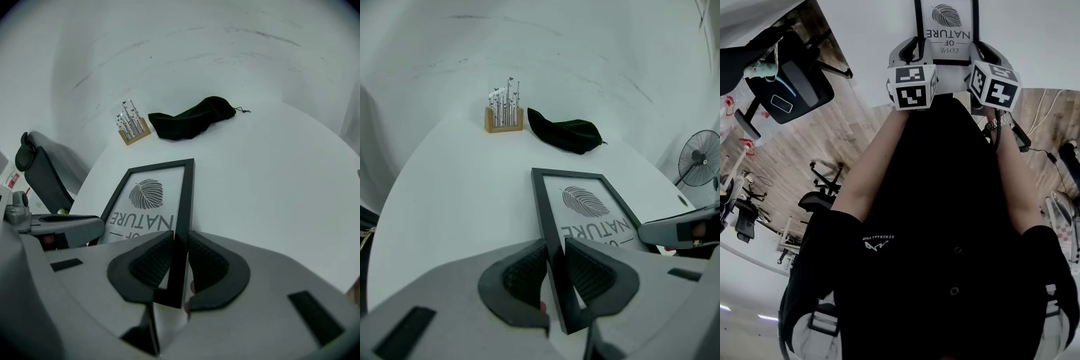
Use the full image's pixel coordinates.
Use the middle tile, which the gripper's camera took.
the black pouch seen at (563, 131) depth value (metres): 0.303
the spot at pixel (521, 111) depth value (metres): 0.321
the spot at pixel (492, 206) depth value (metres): 0.150
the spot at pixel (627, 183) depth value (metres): 0.262
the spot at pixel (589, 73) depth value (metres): 0.329
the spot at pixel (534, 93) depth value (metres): 0.346
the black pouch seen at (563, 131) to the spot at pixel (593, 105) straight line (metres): 0.273
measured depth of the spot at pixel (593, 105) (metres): 0.425
